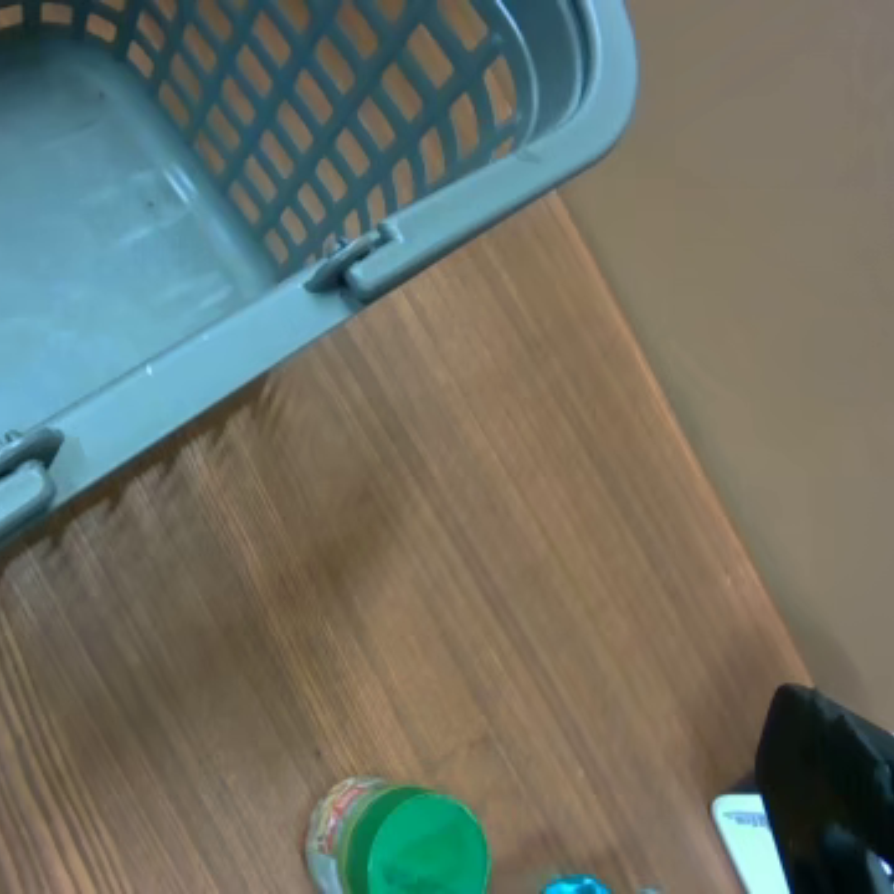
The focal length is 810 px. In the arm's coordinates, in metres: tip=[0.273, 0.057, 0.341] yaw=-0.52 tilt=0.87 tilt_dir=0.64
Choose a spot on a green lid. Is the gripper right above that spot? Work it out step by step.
Green lid: pixel (420, 848)
Going straight down, the gripper lands at: (54, 714)
Error right in the picture: about 0.162 m
Error up in the picture: about -0.059 m
Picture right, in the arm's axes = (cos(yaw), sin(yaw)) = (cos(-0.52), sin(-0.52)) = (0.868, -0.497)
Picture up, in the arm's axes = (-sin(yaw), cos(yaw)) = (0.497, 0.868)
Move = error right * picture right + error up * picture up = 0.162 * (0.868, -0.497) + (-0.059) * (0.497, 0.868) = (0.111, -0.132) m
Goal = tip + move = (0.273, 0.057) + (0.111, -0.132) = (0.384, -0.075) m
Distance to move = sqrt(0.111^2 + (-0.132)^2) = 0.172 m
Lined up (within 0.02 m)? 0.172 >= 0.02, so no
